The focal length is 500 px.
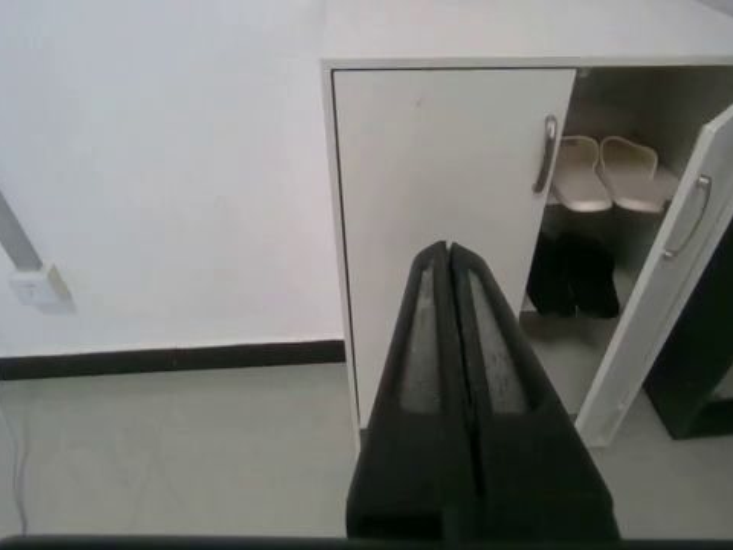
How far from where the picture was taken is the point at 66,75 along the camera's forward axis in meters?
0.756

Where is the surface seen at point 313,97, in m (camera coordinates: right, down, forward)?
(-0.078, -0.270, 0.769)

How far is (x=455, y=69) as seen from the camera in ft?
1.570

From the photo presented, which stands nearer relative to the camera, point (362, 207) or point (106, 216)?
point (362, 207)

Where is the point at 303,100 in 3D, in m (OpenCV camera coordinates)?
(-0.096, -0.269, 0.783)

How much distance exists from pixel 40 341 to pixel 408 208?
93.7cm

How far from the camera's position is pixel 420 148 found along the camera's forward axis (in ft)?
1.733

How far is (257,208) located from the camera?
35.72 inches

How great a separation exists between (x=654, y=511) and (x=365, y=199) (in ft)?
2.809

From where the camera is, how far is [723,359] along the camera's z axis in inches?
32.34

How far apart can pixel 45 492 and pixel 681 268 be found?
118.5cm

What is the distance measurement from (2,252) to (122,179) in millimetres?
296

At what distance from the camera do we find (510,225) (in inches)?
23.91

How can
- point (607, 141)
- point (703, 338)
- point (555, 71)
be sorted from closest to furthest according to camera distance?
point (555, 71), point (607, 141), point (703, 338)

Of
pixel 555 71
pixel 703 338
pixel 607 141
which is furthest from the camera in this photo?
pixel 703 338

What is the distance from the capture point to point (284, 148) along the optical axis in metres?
0.834

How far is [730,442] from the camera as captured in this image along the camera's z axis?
3.319 feet

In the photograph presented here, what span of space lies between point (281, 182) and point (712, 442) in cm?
104.2

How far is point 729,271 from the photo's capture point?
0.793 meters

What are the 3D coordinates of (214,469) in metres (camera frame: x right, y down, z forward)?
(-0.300, 0.388, 1.015)

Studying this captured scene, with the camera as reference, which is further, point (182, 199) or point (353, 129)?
point (182, 199)

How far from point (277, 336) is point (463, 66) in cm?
79.1
